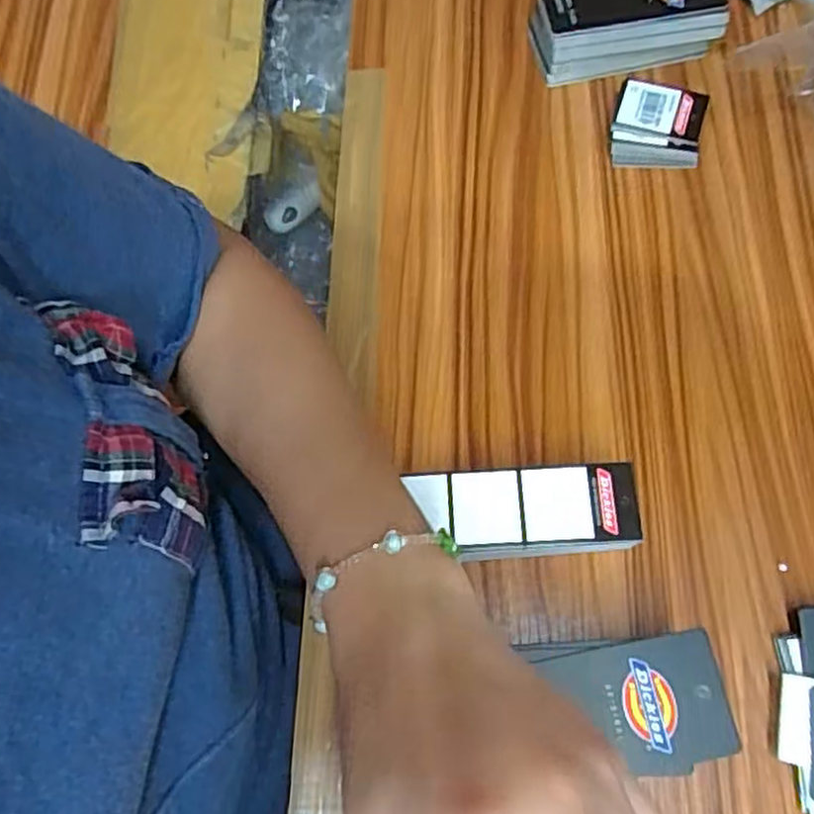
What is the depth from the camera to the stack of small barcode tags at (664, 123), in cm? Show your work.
Edge pixels: (610, 121), (704, 121)
Real span across the line of sight ≈ 5.7 cm
Apparent span = 704 − 610 = 94 px
Focal length ≈ 700 px
Depth = focal length × real span ÷ apparent span = 700 × 5.7 ÷ 94 = 42.4 cm
